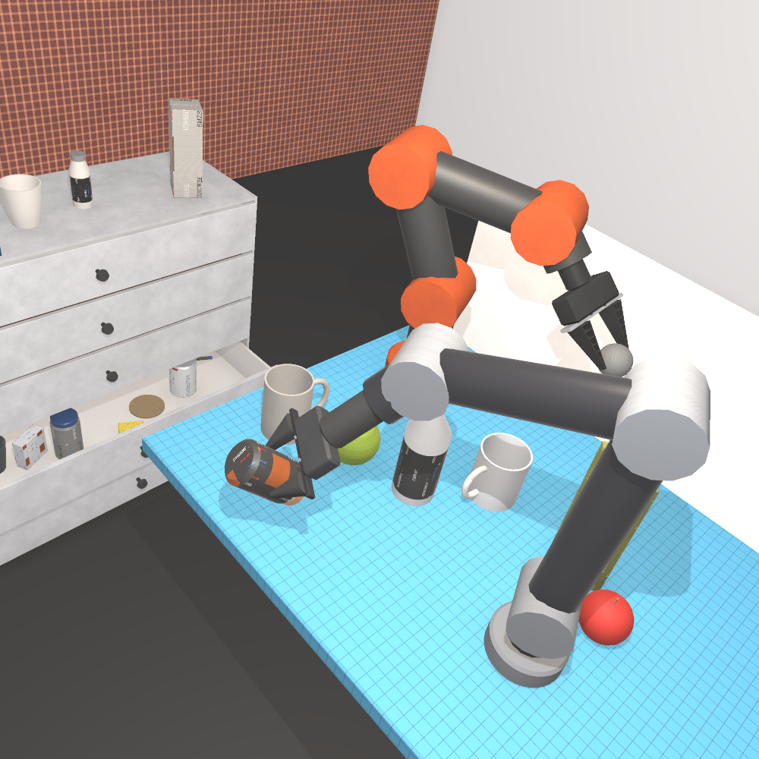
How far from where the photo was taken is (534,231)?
1082mm

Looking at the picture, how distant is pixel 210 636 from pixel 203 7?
246.6cm

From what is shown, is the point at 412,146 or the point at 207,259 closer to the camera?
the point at 412,146

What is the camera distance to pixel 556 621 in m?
0.802

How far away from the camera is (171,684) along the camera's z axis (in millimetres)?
1546

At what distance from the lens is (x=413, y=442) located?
1.009 meters

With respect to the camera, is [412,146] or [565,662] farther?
[412,146]

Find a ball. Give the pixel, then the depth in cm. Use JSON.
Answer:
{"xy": [616, 360], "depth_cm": 112.9}

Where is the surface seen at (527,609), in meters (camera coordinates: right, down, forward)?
(0.169, 0.262, 0.816)

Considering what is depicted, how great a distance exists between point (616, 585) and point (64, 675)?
1178 mm

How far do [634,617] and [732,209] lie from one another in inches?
106.56

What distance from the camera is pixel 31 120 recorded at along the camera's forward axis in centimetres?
265.9

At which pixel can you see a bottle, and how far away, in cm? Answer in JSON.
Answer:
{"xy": [420, 460], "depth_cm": 101.9}

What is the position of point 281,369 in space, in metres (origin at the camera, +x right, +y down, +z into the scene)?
(-0.155, -0.016, 1.128)

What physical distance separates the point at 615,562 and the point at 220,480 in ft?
1.871

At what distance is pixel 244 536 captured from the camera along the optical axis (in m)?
0.988

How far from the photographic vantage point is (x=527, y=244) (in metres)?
1.097

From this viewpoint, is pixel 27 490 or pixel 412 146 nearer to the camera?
pixel 412 146

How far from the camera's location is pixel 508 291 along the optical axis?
4.733 feet
